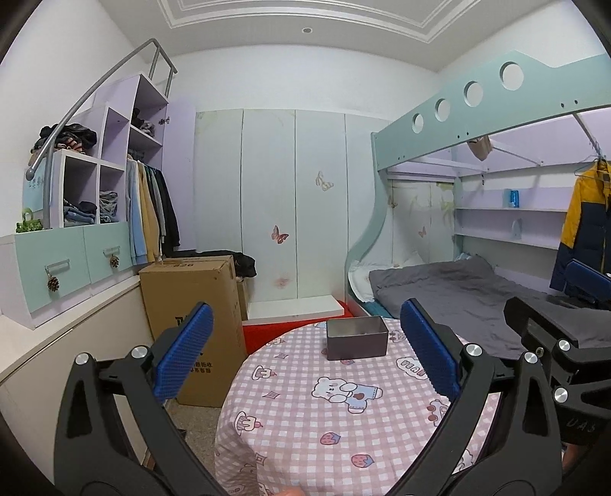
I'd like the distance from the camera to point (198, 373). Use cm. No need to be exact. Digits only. 96
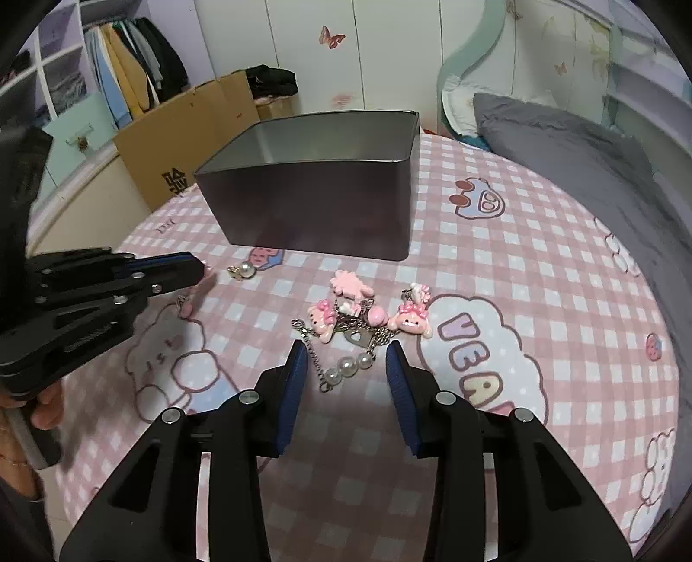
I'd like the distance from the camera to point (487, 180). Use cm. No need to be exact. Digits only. 21
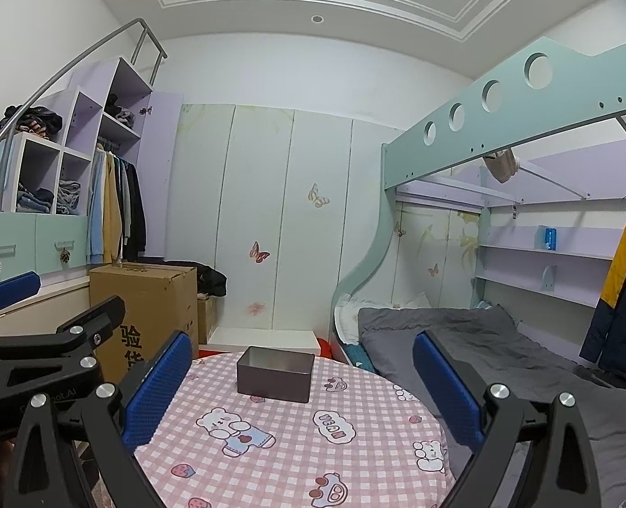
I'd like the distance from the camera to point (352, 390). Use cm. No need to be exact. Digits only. 53
